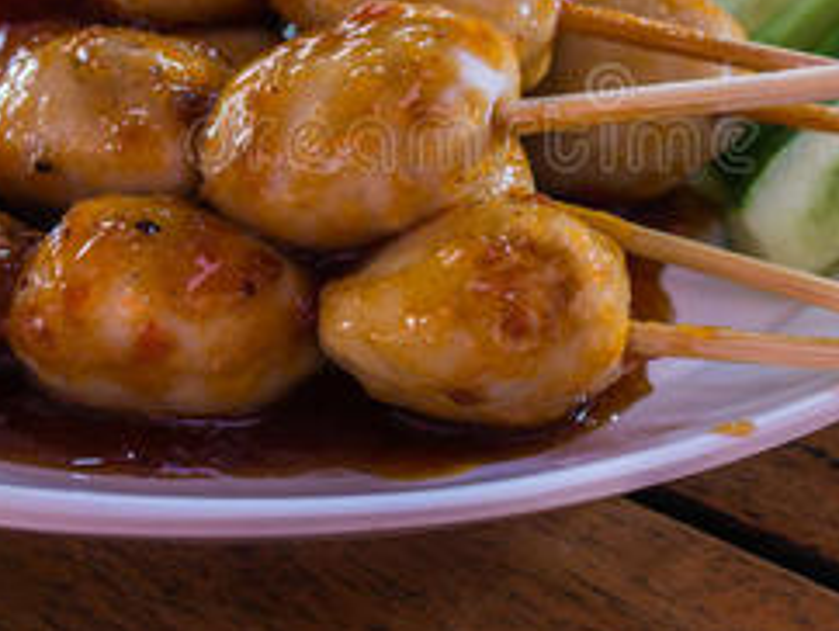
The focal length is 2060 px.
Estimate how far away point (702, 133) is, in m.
0.247
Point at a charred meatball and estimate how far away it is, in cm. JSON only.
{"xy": [164, 310], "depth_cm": 20.4}
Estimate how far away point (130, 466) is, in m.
0.203
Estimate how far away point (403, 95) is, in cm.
20.4
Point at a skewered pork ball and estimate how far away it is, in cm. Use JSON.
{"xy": [362, 126], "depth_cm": 20.4}
